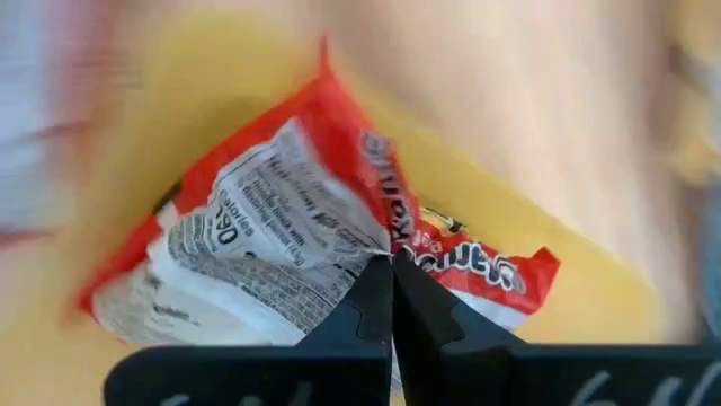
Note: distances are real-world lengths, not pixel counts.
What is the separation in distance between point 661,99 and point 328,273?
21.0cm

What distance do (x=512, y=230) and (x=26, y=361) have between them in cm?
21.8

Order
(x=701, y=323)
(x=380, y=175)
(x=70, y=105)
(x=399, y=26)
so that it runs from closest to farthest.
(x=380, y=175) < (x=70, y=105) < (x=399, y=26) < (x=701, y=323)

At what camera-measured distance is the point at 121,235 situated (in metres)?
0.140

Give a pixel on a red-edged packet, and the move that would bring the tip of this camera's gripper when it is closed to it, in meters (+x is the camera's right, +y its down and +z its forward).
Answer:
(282, 248), offset (-0.034, -0.005, 0.005)

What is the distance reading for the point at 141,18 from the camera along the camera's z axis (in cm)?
13.1

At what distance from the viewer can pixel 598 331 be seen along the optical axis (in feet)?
0.712

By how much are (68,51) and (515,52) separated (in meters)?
0.182

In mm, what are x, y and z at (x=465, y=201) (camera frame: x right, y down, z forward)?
(52, -2, 177)

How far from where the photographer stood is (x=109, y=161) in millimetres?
135

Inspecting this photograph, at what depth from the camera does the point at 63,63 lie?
0.420 ft

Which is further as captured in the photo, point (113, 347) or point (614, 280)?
point (614, 280)

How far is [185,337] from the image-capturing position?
0.120 meters

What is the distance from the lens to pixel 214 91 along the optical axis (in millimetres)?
140

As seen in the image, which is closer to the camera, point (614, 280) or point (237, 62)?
point (237, 62)

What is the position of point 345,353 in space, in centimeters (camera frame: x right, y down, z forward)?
(-0.1, 1.4, 3.5)

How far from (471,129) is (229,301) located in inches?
5.06

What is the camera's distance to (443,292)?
79 millimetres

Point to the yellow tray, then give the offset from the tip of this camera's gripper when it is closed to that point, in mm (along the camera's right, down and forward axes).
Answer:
(586, 271), offset (119, 19, 97)
